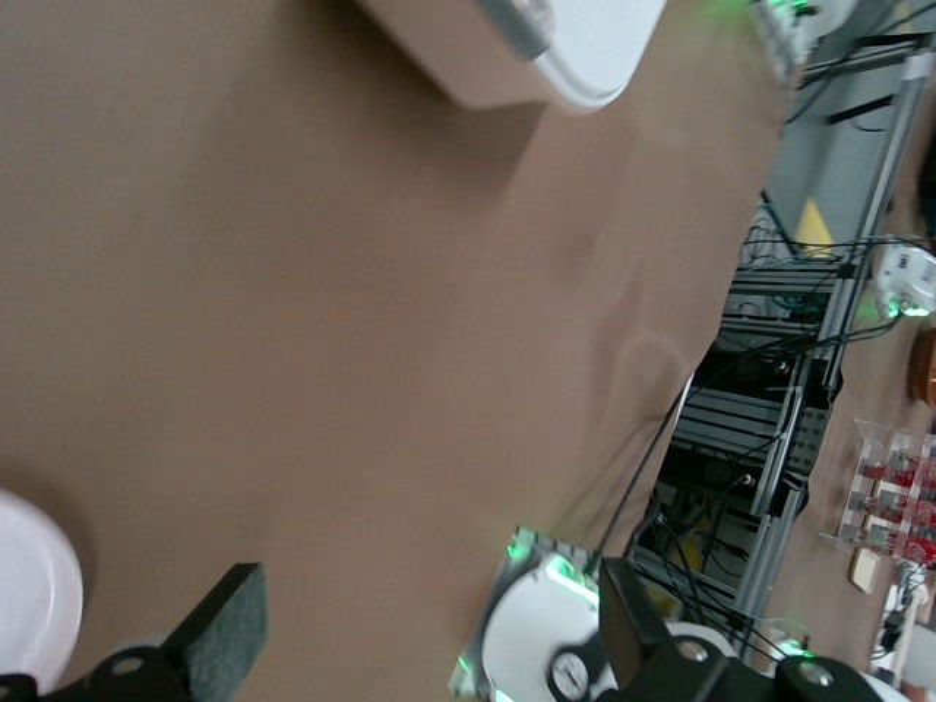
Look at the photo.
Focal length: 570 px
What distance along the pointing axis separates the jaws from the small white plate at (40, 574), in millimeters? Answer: 188 millimeters
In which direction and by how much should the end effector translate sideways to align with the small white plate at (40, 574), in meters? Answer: 0.267 meters left
